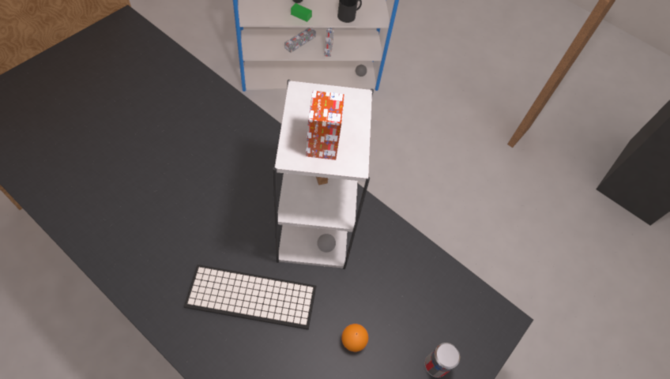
The 3D distance between the ball at 326,242 and the spot at pixel 311,310 comes to 0.20 metres.
Out of the keyboard at 251,297 and the box at 324,125, closest to the camera is the box.
In camera coordinates, the can at 442,359 has a depth of 1.30 metres.
The keyboard at 251,297 lies at a distance from the can at 442,359 of about 0.55 metres.
The range from the camera to the spot at pixel 378,170 is 2.55 metres.
The depth at the ball at 326,242 is 1.50 metres.
